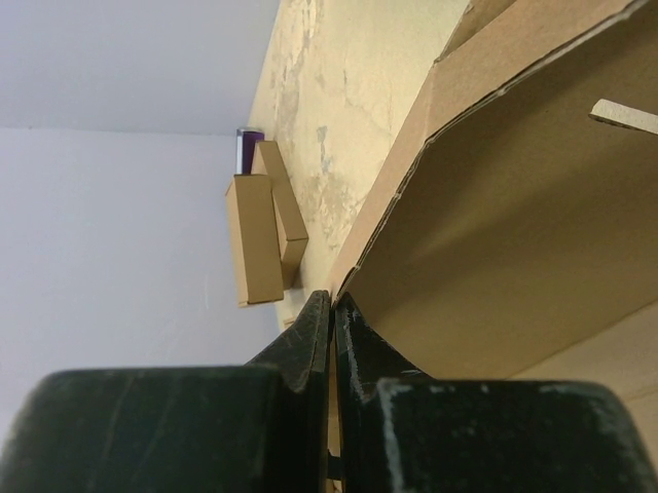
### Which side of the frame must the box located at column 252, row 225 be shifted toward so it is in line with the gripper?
right

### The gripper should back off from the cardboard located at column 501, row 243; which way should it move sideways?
left

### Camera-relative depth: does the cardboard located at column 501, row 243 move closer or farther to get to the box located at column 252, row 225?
farther

